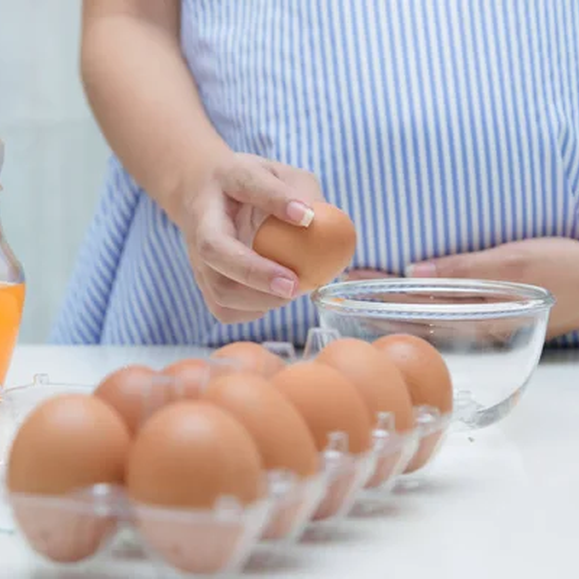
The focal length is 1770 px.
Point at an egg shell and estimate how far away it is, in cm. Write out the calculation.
Location: (62, 471)
Opposite edges: (54, 560), (78, 394)
Span in pixels = sqrt((78 - 54)^2 + (560 - 394)^2) = 168 px
Physical span ≈ 6.0 cm
Depth = focal length * physical span / span in pixels = 1770 * 6.0 / 168 = 63.2 cm
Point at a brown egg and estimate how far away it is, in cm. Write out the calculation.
Location: (193, 481)
Opposite edges: (191, 572), (194, 401)
Span in pixels = sqrt((194 - 191)^2 + (572 - 401)^2) = 171 px
Physical span ≈ 6.0 cm
Depth = focal length * physical span / span in pixels = 1770 * 6.0 / 171 = 62.1 cm
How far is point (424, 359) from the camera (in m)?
0.782
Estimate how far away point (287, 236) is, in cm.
91.4
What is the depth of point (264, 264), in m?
0.913
